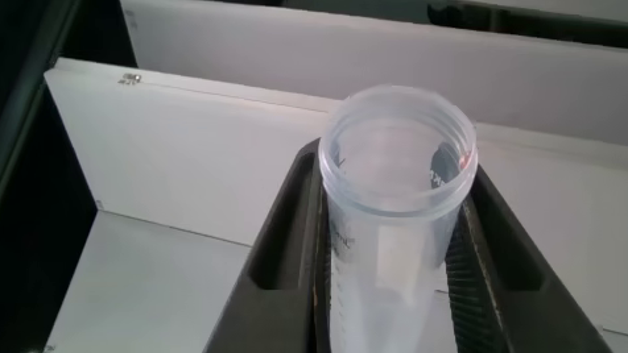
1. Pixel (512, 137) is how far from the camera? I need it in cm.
73.8 centimeters
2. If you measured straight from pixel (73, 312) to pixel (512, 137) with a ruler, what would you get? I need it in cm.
121.2 centimeters
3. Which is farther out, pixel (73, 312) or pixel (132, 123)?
pixel (73, 312)
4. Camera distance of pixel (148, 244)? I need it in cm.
122.5 centimeters
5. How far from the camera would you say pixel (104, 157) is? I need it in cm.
113.9 centimeters
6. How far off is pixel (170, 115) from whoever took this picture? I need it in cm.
96.8 centimeters
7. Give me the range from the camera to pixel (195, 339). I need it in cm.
113.4 centimeters
